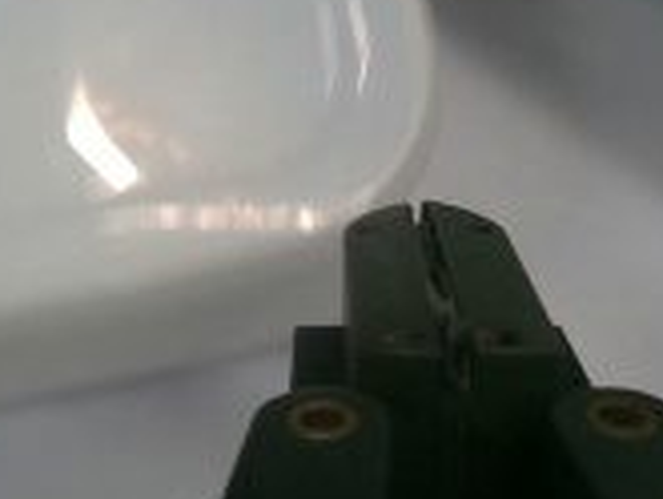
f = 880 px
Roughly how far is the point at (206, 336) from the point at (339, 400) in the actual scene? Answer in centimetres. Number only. 10
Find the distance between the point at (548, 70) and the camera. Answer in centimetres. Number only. 20
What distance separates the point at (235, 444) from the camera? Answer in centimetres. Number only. 17
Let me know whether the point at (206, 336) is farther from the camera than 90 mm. yes
